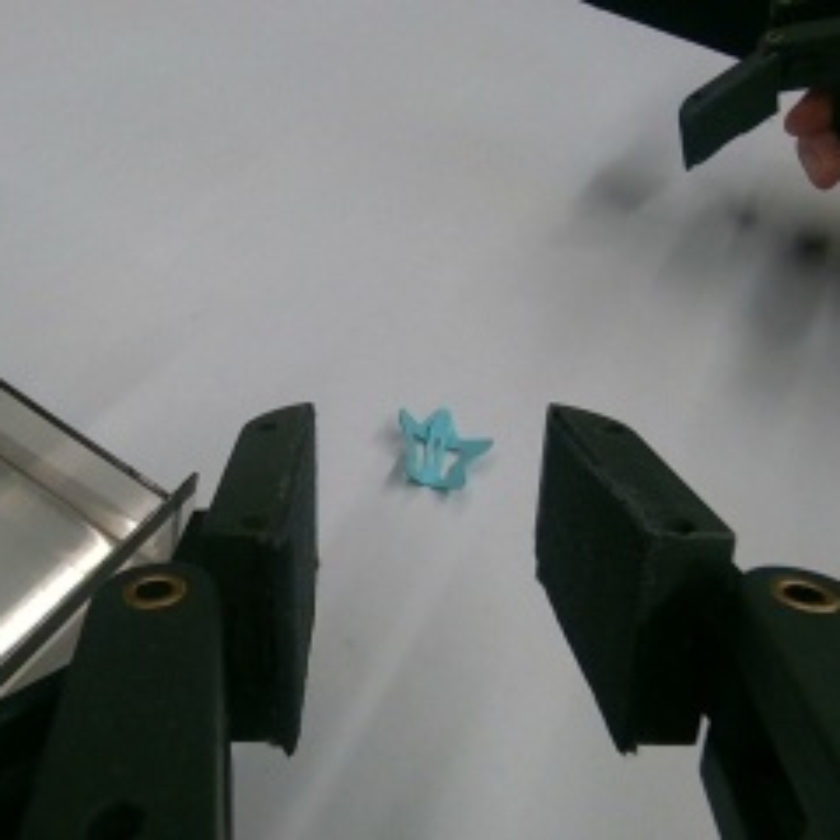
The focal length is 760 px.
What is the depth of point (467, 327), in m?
0.235
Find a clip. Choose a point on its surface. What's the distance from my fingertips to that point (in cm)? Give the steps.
Where the fingertips would meet: at (433, 463), depth ≈ 11.2 cm
Clip: at (439, 449), depth ≈ 19.6 cm
Ahead = object depth - fingertip depth = 19.6 - 11.2 = 8.4 cm
Right of the fingertips ≈ 1.0 cm
Down from the fingertips ≈ 0.1 cm
Total distance = √(ahead² + right² + down²) = √(8.4² + 1.0² + 0.1²) = 8.5 cm
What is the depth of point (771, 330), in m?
0.267
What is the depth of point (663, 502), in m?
0.075
